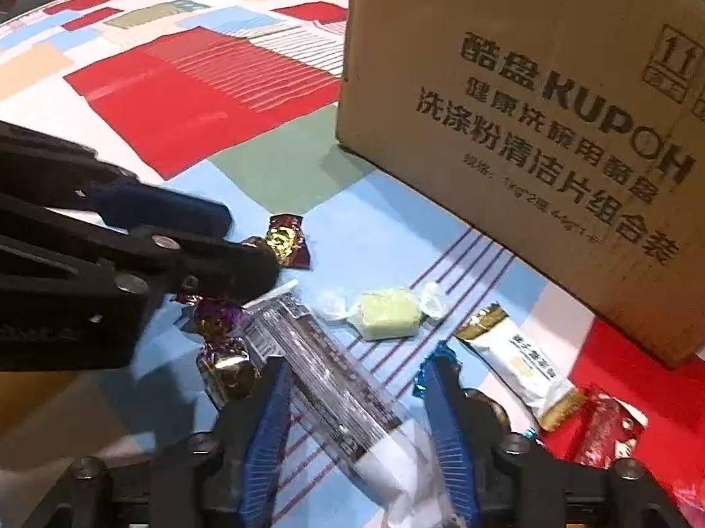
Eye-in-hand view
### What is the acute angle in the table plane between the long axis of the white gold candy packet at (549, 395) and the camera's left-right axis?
57°

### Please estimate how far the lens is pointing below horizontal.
49°

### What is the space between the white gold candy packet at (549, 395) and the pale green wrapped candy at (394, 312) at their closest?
1.7 cm

